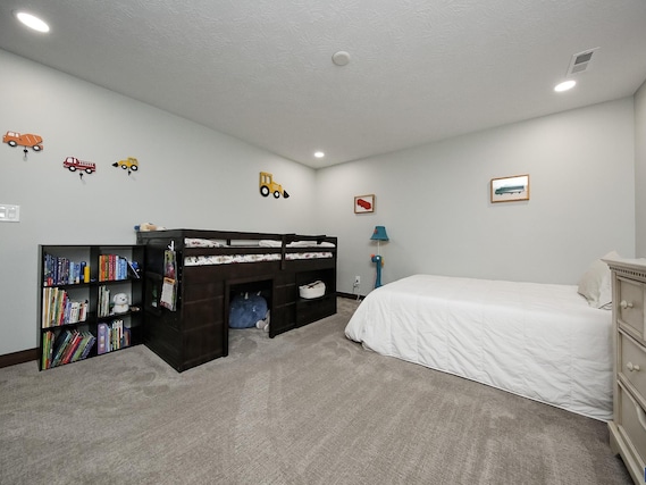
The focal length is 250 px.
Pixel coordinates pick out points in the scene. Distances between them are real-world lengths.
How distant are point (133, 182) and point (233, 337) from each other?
1.92 metres

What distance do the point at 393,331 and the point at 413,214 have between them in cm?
204

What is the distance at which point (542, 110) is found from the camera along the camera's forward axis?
8.37 feet

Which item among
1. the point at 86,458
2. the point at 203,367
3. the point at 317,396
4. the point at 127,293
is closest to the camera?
the point at 86,458

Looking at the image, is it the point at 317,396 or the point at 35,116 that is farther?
the point at 35,116

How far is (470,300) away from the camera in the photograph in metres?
1.92

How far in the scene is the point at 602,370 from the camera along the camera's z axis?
1.38 m

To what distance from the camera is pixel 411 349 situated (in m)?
2.06

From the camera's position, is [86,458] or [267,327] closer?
[86,458]

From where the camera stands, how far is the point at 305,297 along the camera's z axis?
9.72 ft

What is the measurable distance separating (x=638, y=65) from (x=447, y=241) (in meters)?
2.17

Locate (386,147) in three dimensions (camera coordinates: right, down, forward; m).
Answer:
(0.98, -1.44, 3.67)

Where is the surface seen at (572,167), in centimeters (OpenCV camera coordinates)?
(267, -80, 252)

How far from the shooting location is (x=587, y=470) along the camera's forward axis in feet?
3.45

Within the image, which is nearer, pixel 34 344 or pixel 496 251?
pixel 34 344

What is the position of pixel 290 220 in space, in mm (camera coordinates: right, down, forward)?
(-556, -381, 4350)

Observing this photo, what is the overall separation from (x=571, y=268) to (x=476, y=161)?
5.20ft

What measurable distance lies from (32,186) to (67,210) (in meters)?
0.27

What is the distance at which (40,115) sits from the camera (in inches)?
84.6

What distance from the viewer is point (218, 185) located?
131 inches

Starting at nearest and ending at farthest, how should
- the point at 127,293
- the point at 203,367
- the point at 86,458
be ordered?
the point at 86,458
the point at 203,367
the point at 127,293

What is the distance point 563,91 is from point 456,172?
121 cm

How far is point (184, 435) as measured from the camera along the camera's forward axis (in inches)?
51.4
